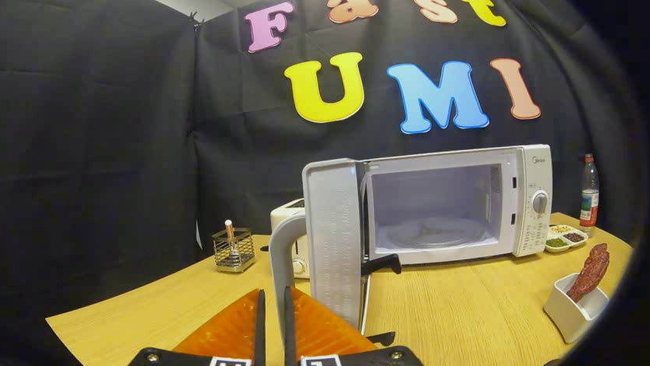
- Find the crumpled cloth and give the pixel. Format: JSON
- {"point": null}
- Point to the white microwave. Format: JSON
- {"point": [469, 207]}
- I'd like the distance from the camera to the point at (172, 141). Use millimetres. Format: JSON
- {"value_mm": 902}
